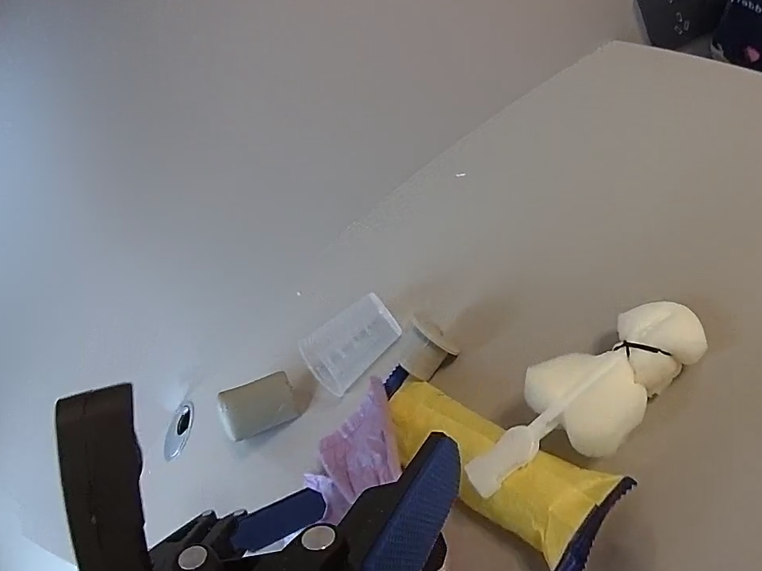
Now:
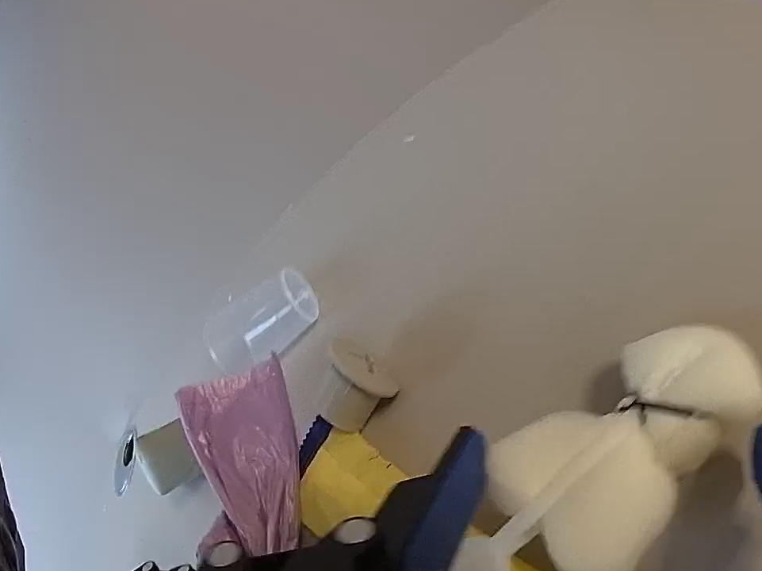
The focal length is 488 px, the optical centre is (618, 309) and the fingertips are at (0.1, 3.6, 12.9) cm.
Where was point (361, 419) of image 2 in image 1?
[431, 370]
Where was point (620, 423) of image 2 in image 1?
[614, 355]
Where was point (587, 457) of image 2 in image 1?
[593, 374]
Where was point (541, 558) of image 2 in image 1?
[562, 437]
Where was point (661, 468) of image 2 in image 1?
[638, 384]
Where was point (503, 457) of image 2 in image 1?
[537, 376]
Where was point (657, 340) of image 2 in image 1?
[640, 310]
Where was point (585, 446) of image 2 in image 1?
[592, 368]
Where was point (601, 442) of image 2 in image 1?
[602, 366]
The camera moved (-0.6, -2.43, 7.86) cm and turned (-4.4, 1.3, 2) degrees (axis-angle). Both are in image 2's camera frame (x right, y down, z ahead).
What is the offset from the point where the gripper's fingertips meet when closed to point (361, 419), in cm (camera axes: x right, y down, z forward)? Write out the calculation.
Match in image 1: (431, 370)
Lens distortion: too large to triangulate
Depth by eye ≈ 16.4 cm
Right of the camera ≈ -9.7 cm
Down from the camera ≈ 4.2 cm
Offset = (right, down, depth) − fingertips = (-9.7, 4.2, 16.4) − (0.1, 3.6, 12.9) = (-9.8, 0.6, 3.5) cm
Would closing now pinch that exact spot? no
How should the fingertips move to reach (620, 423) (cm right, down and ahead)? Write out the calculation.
Match in image 1: (614, 355)
Lens distortion: small
Without the rotation = (614, 355) rotated by (4.4, -1.3, -2) degrees = (604, 318)
Parallax in y = 318 − 423 = -105 px
Pixels from centre = 318 − 309 = 9 px
Depth = (focal length × move down − pixels from centre × move ahead) / parallax = (488 × (-2.43) − 9 × 7.86) / (-105) = (-1185.84 − 70.74) / (-105) = -1256.58 / (-105) = 12.0 cm
Right of the camera = (x − centre x) × depth / focal length = (620 − 618) × 12.0 / 488 = 0.0 cm
Down from the camera = (y − centre y) × depth / focal length = (423 − 309) × 12.0 / 488 = 2.8 cm
Offset = (right, down, depth) − fingertips = (0.0, 2.8, 12.0) − (0.1, 3.6, 12.9) = (-0.1, -0.8, -0.9) cm
Would closing now pinch that exact spot? maybe
